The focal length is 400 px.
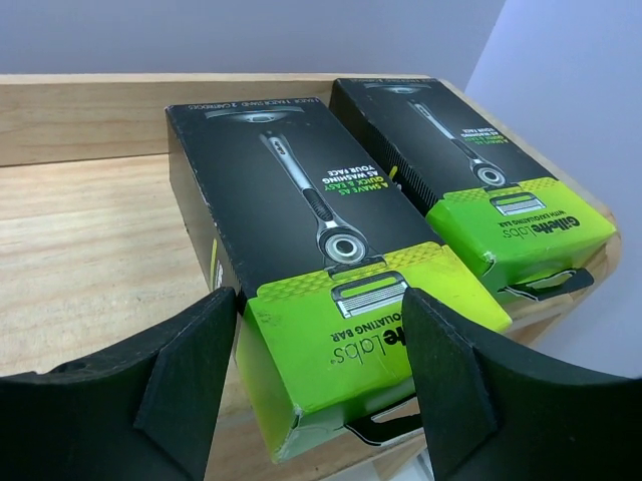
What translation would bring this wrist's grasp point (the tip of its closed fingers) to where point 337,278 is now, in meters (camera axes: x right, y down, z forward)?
(0.010, -0.004, 0.004)

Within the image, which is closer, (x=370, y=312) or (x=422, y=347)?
(x=422, y=347)

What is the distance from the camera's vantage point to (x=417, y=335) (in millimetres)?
123

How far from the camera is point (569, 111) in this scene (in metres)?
0.346

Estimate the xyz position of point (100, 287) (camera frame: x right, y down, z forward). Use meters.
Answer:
(-0.109, 0.024, 0.195)

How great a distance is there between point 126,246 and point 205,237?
6.1cm

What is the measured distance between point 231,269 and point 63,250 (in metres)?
0.115

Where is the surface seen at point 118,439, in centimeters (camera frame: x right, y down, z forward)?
(-3.4, 3.4, 6.6)

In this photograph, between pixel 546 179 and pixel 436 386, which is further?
pixel 546 179

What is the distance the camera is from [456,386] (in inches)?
3.44

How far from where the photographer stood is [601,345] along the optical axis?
36.5cm

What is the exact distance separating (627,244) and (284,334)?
334 mm

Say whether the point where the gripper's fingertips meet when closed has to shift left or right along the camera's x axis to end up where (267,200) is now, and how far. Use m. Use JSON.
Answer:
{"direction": "left", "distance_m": 0.020}

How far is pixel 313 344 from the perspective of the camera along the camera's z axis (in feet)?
0.436

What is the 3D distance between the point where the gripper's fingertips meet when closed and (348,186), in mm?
65

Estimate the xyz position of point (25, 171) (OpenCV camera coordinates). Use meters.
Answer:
(-0.180, -0.041, 0.239)

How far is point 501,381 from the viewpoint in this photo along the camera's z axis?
0.215 feet

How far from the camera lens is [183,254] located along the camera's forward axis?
0.220 meters

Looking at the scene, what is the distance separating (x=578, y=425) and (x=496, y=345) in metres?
0.037

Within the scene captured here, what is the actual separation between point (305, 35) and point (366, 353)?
28.3cm

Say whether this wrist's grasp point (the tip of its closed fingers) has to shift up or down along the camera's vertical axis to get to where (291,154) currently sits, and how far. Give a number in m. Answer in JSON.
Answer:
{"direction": "up", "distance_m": 0.062}

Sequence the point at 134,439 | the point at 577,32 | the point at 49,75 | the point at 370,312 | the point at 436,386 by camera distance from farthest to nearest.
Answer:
the point at 577,32, the point at 49,75, the point at 370,312, the point at 436,386, the point at 134,439

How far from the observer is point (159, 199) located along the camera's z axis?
0.806 feet

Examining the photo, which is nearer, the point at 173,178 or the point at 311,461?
the point at 173,178

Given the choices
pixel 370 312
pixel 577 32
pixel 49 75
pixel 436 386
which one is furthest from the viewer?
pixel 577 32

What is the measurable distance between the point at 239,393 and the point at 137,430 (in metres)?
0.104

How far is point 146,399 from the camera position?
0.251ft
